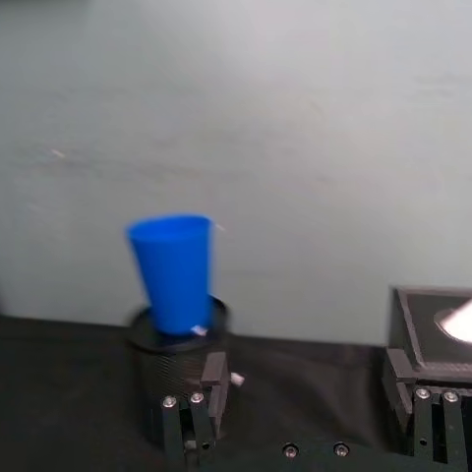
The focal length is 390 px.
range to the blue cup at (170,245): 26.8cm
the blue cup at (170,245) end-to-end length: 9.4cm
the blue cup at (170,245) physical width: 5.0cm
